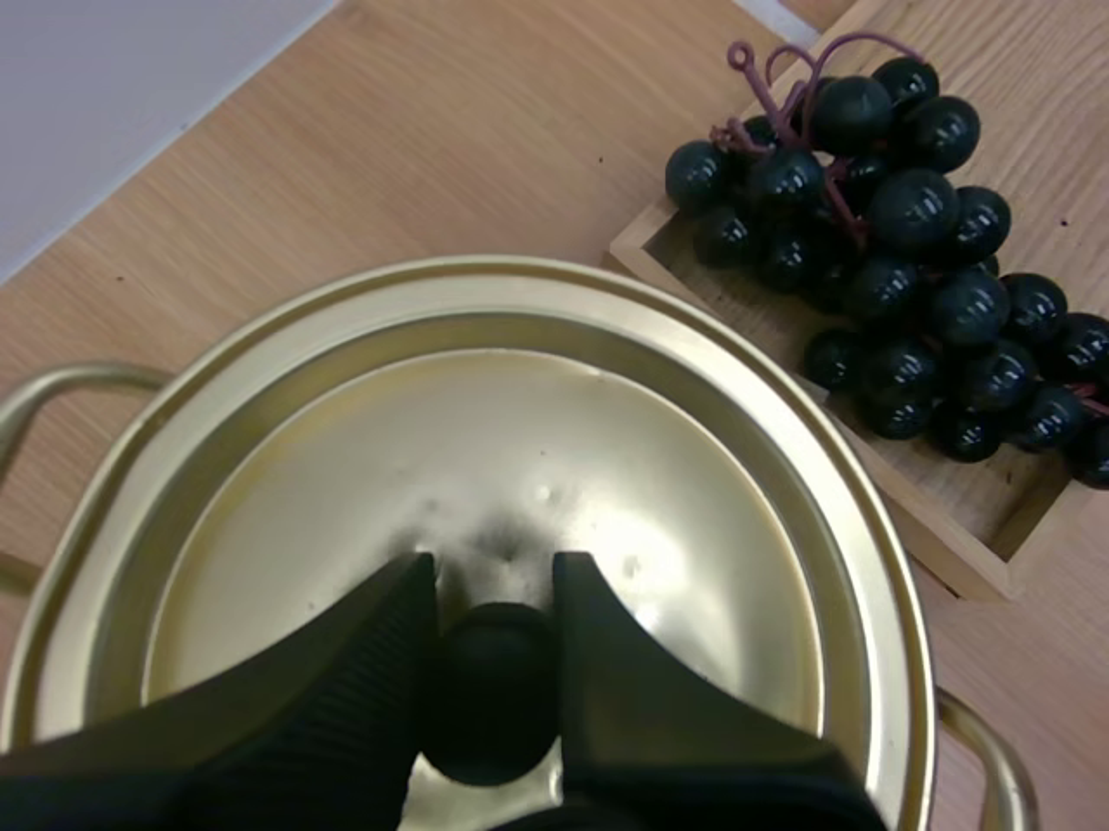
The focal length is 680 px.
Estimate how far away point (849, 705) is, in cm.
14.0
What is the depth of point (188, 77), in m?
0.251
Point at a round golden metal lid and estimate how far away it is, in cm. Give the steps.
Location: (494, 414)
Endpoints: (92, 486), (903, 560)
Apparent size = √((903 - 92)² + (560 - 486)²) = 814 px
Actual size ≈ 16.6 cm
Depth = focal length × actual size / apparent size = 680 × 16.6 / 814 = 13.9 cm
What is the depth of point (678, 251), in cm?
22.8
